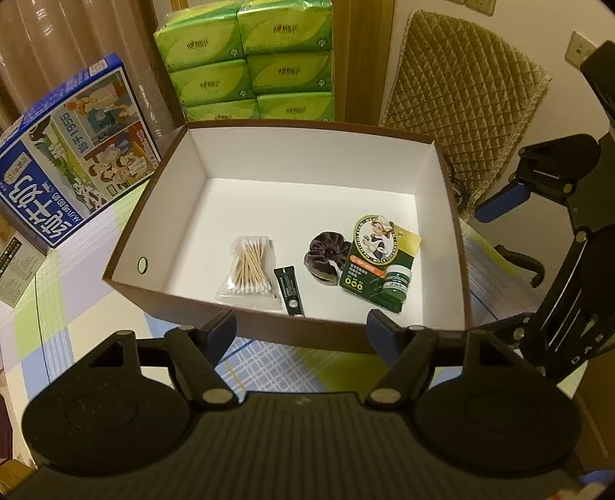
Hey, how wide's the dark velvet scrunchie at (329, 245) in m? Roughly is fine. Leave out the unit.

0.04

